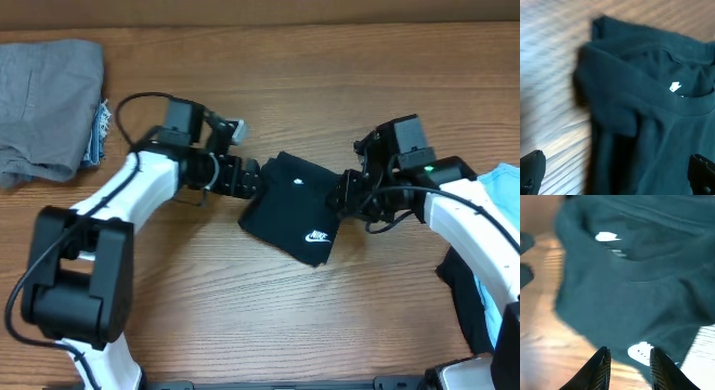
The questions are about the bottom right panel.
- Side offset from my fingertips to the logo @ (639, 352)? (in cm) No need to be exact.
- 1 centimetre to the right
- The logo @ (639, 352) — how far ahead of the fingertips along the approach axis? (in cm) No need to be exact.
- approximately 8 centimetres
